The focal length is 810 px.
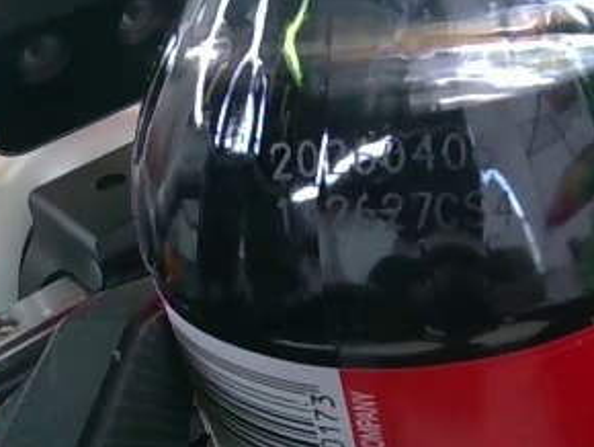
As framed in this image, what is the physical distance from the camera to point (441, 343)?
6.4 centimetres

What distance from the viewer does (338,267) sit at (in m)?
0.066

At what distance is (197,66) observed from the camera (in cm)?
7.6

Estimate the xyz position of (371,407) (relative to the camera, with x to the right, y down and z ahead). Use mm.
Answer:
(6, 16, 68)

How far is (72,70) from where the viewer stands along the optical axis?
0.421ft

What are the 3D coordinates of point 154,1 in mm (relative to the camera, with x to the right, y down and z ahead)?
(-22, -35, 130)

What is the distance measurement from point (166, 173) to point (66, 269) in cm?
7.2

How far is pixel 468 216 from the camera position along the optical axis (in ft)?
0.210

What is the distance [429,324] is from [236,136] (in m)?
0.023

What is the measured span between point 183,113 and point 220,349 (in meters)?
0.022

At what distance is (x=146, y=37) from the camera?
0.433 feet

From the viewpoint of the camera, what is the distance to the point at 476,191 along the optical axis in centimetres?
6.4

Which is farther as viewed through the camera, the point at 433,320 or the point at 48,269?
the point at 48,269

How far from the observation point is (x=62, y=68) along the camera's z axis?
0.418 ft

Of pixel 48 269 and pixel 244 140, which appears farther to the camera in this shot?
pixel 48 269

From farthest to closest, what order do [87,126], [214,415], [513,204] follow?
[87,126] > [214,415] > [513,204]

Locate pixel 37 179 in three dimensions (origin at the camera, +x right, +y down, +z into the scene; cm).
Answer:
(-4.6, -0.8, 14.8)

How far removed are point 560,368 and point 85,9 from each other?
90 mm

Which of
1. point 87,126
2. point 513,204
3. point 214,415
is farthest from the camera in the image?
point 87,126

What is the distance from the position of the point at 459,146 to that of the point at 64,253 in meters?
0.092

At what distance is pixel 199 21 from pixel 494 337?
0.133 ft

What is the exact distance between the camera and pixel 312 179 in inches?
2.65

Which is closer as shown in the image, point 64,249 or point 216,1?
point 216,1
